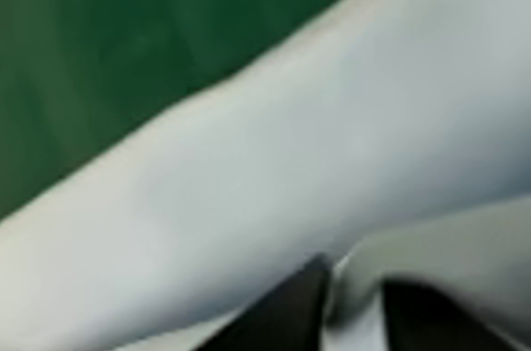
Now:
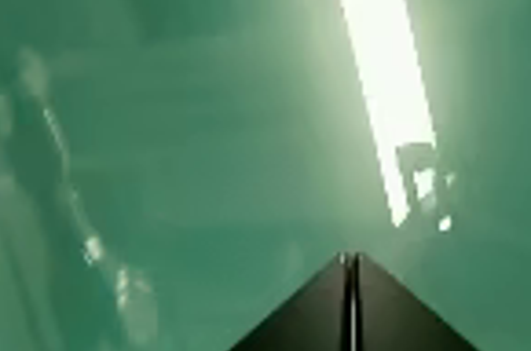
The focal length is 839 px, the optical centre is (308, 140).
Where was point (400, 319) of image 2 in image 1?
on the gripper
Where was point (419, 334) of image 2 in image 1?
on the gripper
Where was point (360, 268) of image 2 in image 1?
on the gripper
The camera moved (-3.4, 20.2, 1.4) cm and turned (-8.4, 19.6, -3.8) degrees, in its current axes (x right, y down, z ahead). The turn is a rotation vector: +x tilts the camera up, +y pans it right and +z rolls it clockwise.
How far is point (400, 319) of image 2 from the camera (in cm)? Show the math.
Match in image 1: it moves with the camera, so can't triangulate
Depth ≈ 12.9 cm
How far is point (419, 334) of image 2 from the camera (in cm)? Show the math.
Match in image 1: it moves with the camera, so can't triangulate
Depth ≈ 12.4 cm
